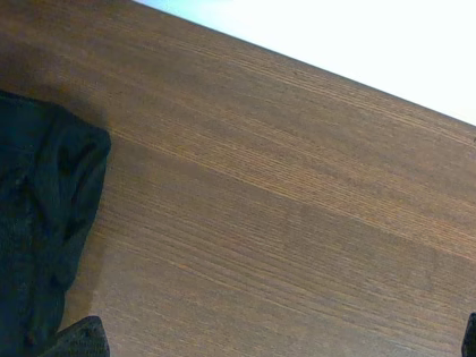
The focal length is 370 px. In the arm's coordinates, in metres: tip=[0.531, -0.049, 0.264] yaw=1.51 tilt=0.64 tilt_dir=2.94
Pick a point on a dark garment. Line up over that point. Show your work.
Dark garment: at (17, 154)
Going straight down, the gripper lands at: (258, 287)
Gap right in the image ≈ -0.197 m
Gap up in the image ≈ 0.105 m
Image right, in the arm's axes = (cos(yaw), sin(yaw)) = (cos(1.51), sin(1.51)) = (0.061, 0.998)
Image up, in the arm's axes = (-sin(yaw), cos(yaw)) = (-0.998, 0.061)
Move = gap right × image right + gap up × image up = -0.197 × (0.061, 0.998) + 0.105 × (-0.998, 0.061) = (-0.117, -0.190) m
New position = tip + move = (0.531, -0.049) + (-0.117, -0.190) = (0.414, -0.239) m
Distance to move = √((-0.117)² + (-0.190)²) = 0.223 m
Lined up before moving (within 0.02 m)? 0.223 ≥ 0.02, so no
